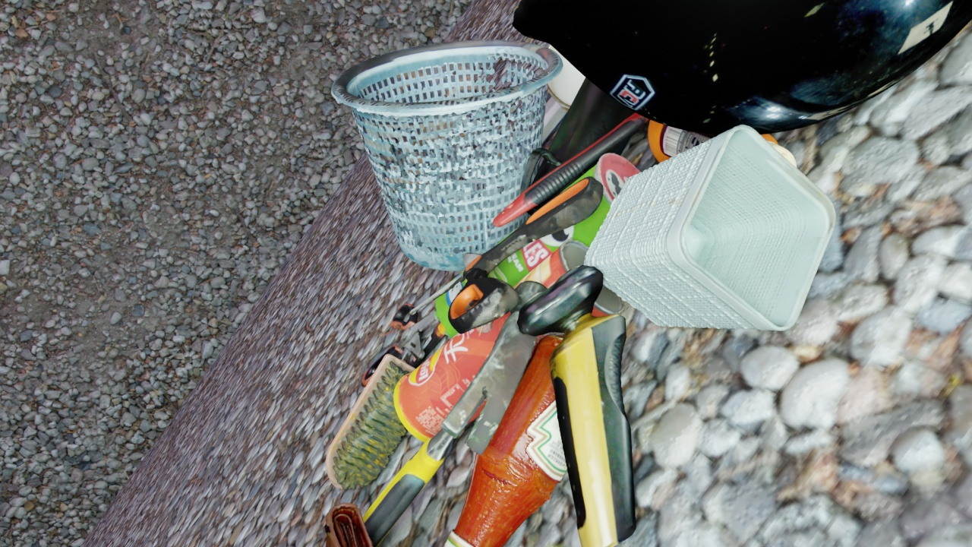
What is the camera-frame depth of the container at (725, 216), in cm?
42.9
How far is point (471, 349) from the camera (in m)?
0.541
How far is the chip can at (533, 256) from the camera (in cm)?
62.8
